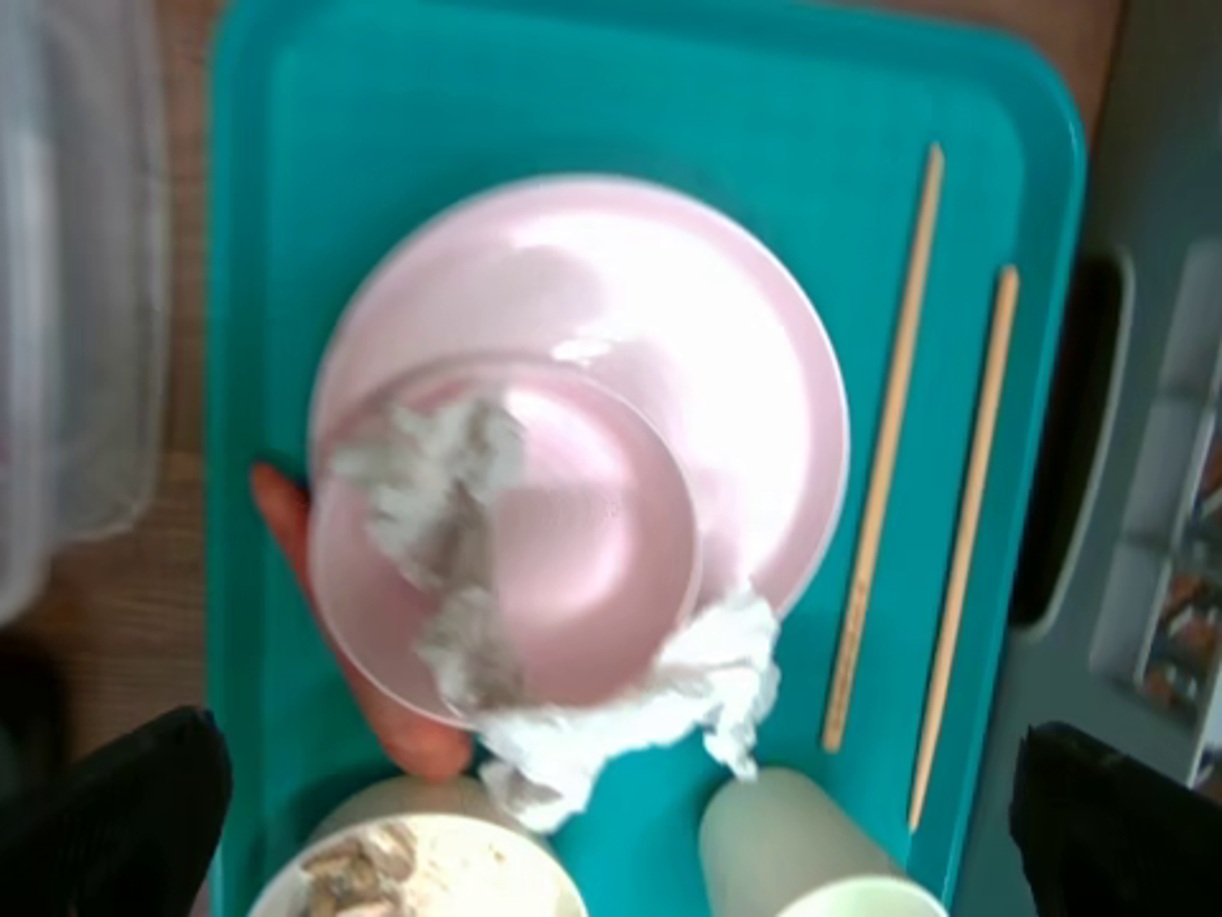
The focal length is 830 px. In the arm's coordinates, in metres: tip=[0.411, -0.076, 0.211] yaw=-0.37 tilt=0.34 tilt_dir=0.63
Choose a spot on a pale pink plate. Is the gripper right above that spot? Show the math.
Pale pink plate: pixel (584, 271)
Where the gripper would land: (520, 482)
Gap right in the picture: about 0.025 m
Gap up in the picture: about 0.065 m
Picture right, in the arm's axes = (cos(yaw), sin(yaw)) = (cos(-0.37), sin(-0.37)) = (0.932, -0.362)
Picture up, in the arm's axes = (-sin(yaw), cos(yaw)) = (0.362, 0.932)
Move = gap right * picture right + gap up * picture up = 0.025 * (0.932, -0.362) + 0.065 * (0.362, 0.932) = (0.047, 0.052) m
Target = tip + move = (0.411, -0.076) + (0.047, 0.052) = (0.458, -0.024) m
Length of the move = sqrt(0.047^2 + 0.052^2) = 0.070 m
Lined up (within 0.02 m)? 0.070 >= 0.02, so no
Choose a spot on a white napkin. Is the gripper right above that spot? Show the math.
White napkin: pixel (431, 472)
Where the gripper would land: (520, 482)
Gap right in the picture: about -0.026 m
Gap up in the picture: about 0.004 m
Picture right, in the arm's axes = (cos(yaw), sin(yaw)) = (cos(-0.37), sin(-0.37)) = (0.932, -0.362)
Picture up, in the arm's axes = (-sin(yaw), cos(yaw)) = (0.362, 0.932)
Move = gap right * picture right + gap up * picture up = -0.026 * (0.932, -0.362) + 0.004 * (0.362, 0.932) = (-0.023, 0.013) m
Target = tip + move = (0.411, -0.076) + (-0.023, 0.013) = (0.388, -0.063) m
Length of the move = sqrt((-0.023)^2 + 0.013^2) = 0.026 m
Lined up (within 0.02 m)? 0.026 >= 0.02, so no
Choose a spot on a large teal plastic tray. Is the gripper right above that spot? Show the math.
Large teal plastic tray: pixel (398, 103)
Where the gripper would land: (520, 482)
Gap right in the picture: about -0.036 m
Gap up in the picture: about 0.119 m
Picture right, in the arm's axes = (cos(yaw), sin(yaw)) = (cos(-0.37), sin(-0.37)) = (0.932, -0.362)
Picture up, in the arm's axes = (-sin(yaw), cos(yaw)) = (0.362, 0.932)
Move = gap right * picture right + gap up * picture up = -0.036 * (0.932, -0.362) + 0.119 * (0.362, 0.932) = (0.010, 0.124) m
Target = tip + move = (0.411, -0.076) + (0.010, 0.124) = (0.421, 0.048) m
Length of the move = sqrt(0.010^2 + 0.124^2) = 0.124 m
Lined up (within 0.02 m)? 0.124 >= 0.02, so no
